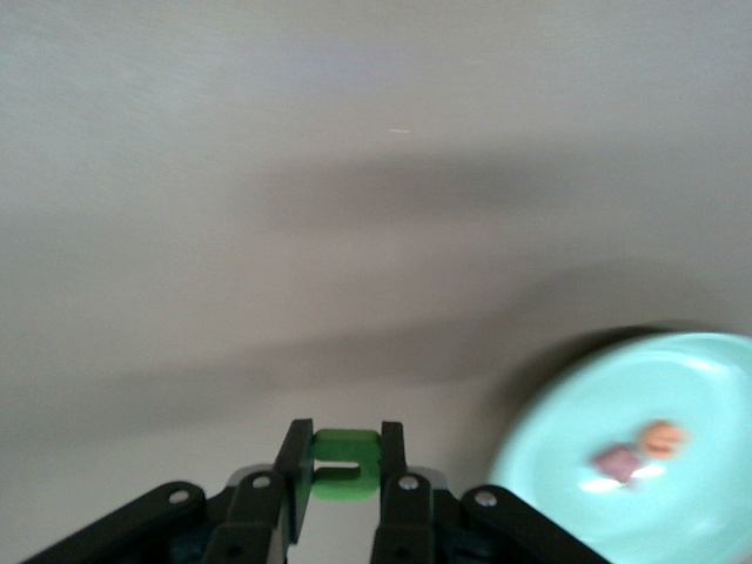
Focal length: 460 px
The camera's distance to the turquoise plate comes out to 30.2 cm.
